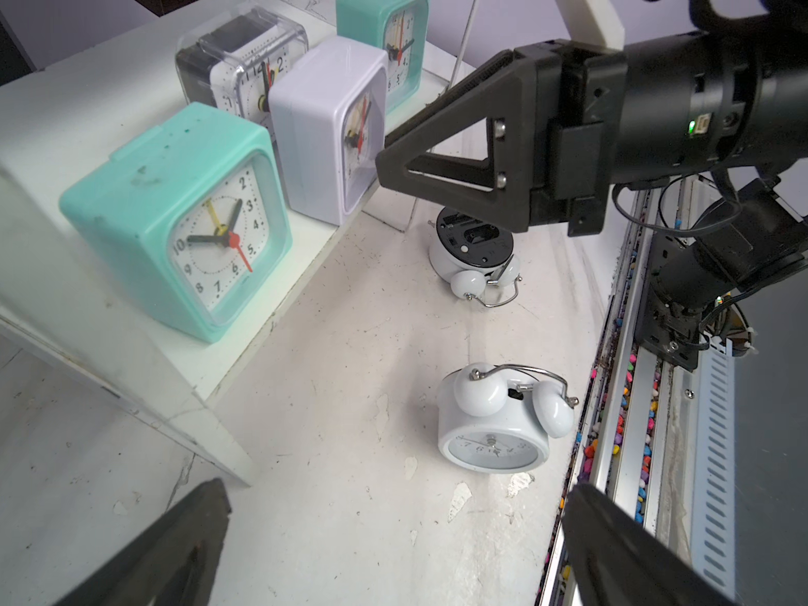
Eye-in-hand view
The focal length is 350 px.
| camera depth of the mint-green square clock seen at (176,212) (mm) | 101 |
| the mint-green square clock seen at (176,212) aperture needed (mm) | 67 |
